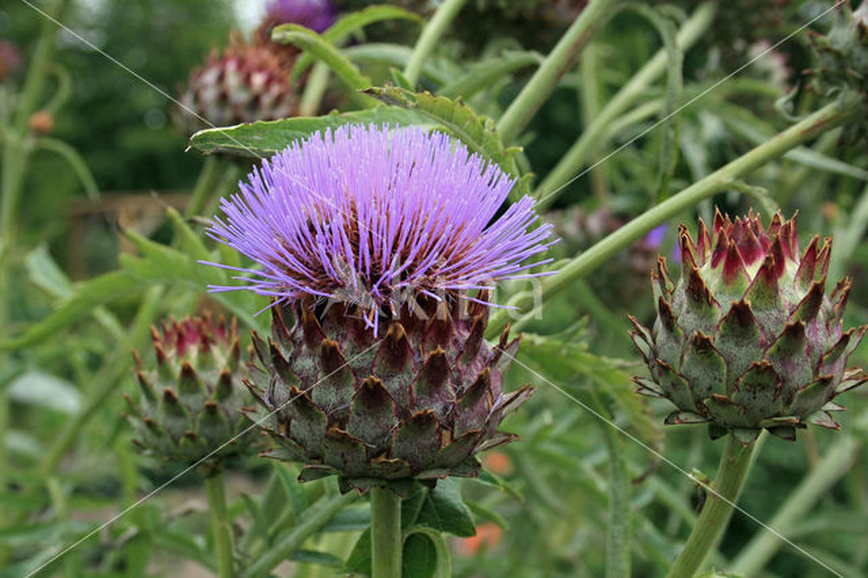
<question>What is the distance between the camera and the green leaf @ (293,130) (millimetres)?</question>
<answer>288 mm</answer>
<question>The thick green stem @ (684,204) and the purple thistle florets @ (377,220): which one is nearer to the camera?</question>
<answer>the purple thistle florets</answer>
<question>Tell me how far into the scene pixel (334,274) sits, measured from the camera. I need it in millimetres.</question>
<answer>274 mm</answer>
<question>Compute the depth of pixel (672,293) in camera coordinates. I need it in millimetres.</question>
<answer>296 mm</answer>
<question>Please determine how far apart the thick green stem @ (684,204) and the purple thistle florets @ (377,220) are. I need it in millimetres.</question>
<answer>91 mm</answer>
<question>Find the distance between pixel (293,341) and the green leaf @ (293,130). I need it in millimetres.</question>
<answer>46 mm</answer>
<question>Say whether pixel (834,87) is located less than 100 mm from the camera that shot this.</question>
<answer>nope</answer>
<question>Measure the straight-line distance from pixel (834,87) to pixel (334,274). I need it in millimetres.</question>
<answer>156 mm</answer>
